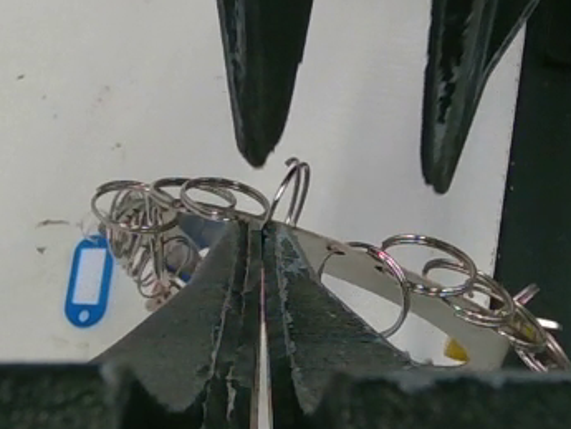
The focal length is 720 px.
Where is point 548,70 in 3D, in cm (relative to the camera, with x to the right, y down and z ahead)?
(14.8, -8.1, 40.2)

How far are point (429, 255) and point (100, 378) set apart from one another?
34.0 cm

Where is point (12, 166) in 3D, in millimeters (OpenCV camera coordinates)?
(-160, -28, 416)

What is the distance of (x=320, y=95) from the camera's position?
1.355 ft

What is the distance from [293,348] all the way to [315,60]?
357 millimetres

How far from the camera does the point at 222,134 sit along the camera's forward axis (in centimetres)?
40.9

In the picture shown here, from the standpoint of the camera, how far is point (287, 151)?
0.400 metres

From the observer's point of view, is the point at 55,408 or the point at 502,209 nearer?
the point at 55,408

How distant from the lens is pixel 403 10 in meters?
0.432

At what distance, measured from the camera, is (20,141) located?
42.2cm

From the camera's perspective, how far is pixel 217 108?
16.39 inches

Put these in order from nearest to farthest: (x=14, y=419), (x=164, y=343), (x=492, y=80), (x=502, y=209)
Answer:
(x=14, y=419)
(x=164, y=343)
(x=502, y=209)
(x=492, y=80)

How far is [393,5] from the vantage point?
0.435 metres

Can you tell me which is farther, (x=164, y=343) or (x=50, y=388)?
(x=164, y=343)

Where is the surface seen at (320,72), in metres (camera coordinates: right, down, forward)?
(0.020, -0.084, 0.420)

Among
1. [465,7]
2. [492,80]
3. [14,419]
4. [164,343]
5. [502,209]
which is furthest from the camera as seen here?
[492,80]

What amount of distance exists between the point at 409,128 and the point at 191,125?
0.409ft

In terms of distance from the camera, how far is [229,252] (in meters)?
0.122

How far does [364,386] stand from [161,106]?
1.316 feet

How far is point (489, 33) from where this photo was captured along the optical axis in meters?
0.141

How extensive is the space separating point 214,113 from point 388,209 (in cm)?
11.6

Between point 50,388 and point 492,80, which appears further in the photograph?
point 492,80

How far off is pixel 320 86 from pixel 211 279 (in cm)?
31.9
